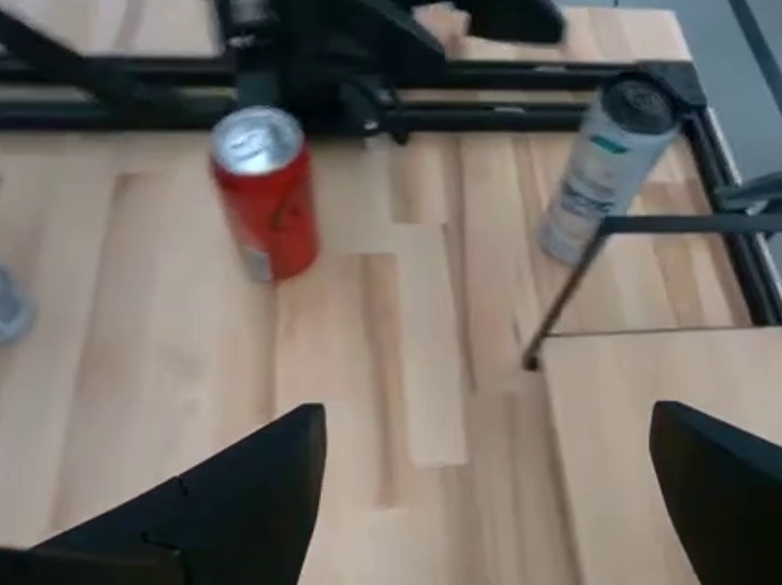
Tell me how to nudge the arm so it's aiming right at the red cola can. 12.2 centimeters left and 2.4 centimeters up.
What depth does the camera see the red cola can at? 36.3 centimeters.
